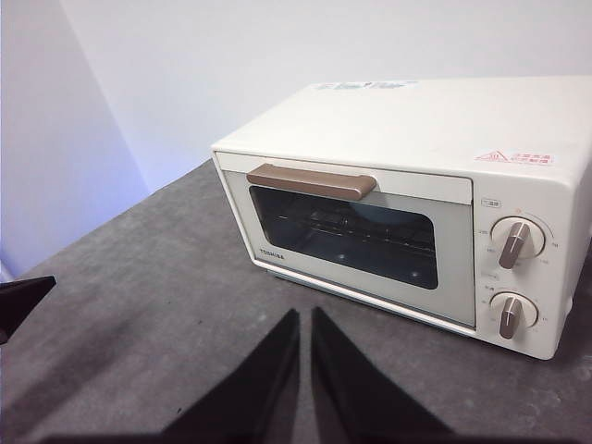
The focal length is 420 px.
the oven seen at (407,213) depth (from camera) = 14.1 in.
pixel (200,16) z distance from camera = 34.2 in.
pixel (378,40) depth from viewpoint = 27.9 in.
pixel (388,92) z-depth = 19.3 in.
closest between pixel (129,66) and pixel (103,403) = Pixel (103,403).
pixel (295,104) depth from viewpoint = 20.7 in.
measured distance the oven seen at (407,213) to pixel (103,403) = 15.1 in.
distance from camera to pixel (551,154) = 11.6 in.
